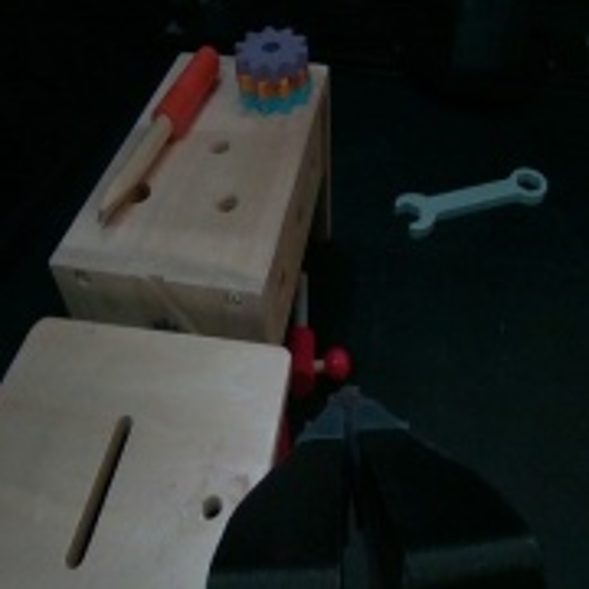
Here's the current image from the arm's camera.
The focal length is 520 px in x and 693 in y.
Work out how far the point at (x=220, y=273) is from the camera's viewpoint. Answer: 27.3 centimeters
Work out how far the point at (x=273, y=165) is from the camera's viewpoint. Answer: 32.5 centimeters
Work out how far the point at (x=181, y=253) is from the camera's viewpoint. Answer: 28.4 centimeters
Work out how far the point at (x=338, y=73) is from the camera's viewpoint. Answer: 60.5 centimeters
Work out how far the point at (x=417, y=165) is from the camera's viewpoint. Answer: 49.6 centimeters
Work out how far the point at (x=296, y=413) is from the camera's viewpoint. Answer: 34.5 centimeters
